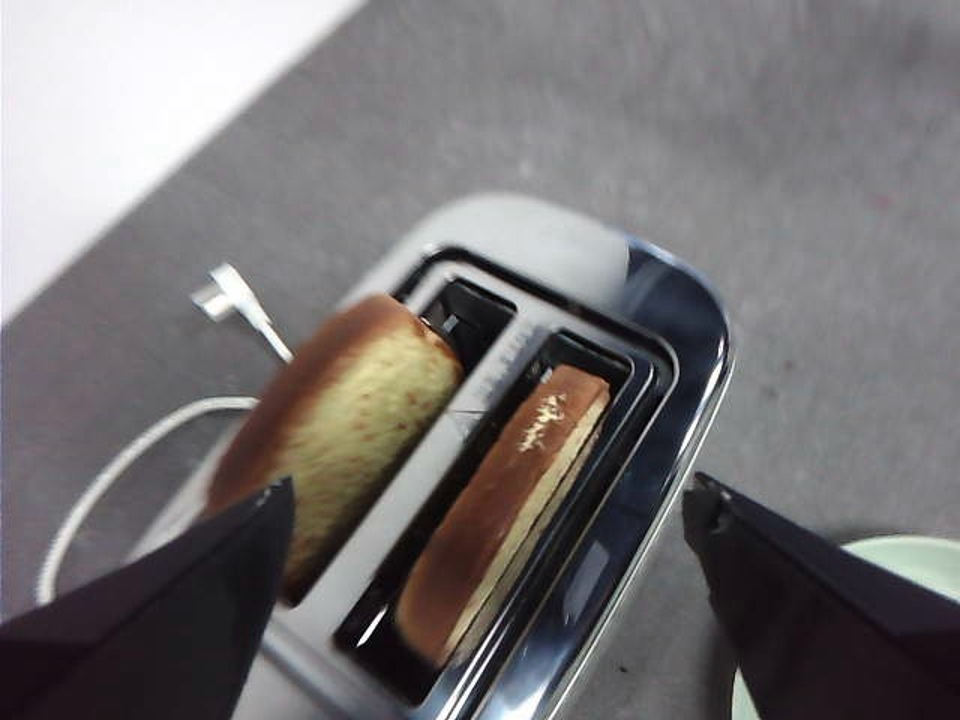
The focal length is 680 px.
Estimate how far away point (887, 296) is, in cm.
46.6
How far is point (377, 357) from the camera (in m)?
0.249
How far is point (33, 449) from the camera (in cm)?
50.6
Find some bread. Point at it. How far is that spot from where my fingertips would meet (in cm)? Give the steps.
Where the fingertips would meet: pixel (490, 498), depth ≈ 13.3 cm
Bread: pixel (468, 566), depth ≈ 19.5 cm
Forward = object depth - fingertip depth = 19.5 - 13.3 = 6.2 cm
Right of the fingertips ≈ -0.6 cm
Down from the fingertips ≈ 3.2 cm
Straight-line distance = √(forward² + right² + down²) = √(6.2² + (-0.6)² + 3.2²) = 7.0 cm
